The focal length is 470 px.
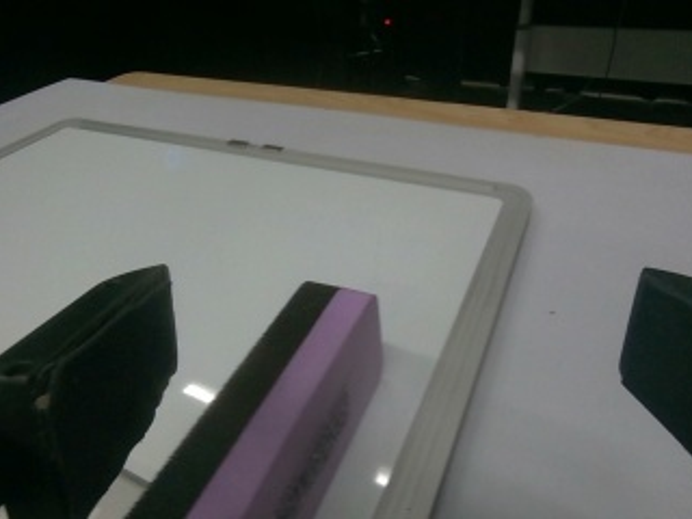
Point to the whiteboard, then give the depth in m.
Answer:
[217,228], 0.299 m

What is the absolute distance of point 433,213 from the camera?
29.2 centimetres

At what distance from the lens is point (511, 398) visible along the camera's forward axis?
0.194 m

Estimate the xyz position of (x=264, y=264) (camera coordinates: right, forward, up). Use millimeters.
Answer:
(-46, 268, -3)

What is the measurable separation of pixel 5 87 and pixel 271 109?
1.729 ft

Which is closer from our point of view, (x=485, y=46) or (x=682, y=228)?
(x=682, y=228)

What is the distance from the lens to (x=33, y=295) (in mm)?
264

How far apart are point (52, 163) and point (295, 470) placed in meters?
0.381

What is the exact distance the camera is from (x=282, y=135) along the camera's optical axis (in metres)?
0.418

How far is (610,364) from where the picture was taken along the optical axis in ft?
0.665

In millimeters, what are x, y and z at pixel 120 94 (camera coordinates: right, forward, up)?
(-268, 557, 196)

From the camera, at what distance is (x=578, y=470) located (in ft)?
0.554

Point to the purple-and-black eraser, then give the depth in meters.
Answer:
[282,420], 0.129 meters

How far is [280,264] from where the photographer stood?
267 mm

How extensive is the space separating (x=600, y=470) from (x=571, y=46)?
1.693 meters

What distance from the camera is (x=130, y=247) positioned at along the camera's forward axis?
11.46 inches

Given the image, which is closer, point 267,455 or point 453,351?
point 267,455

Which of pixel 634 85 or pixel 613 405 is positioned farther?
pixel 634 85

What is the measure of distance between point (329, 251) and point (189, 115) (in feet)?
0.958
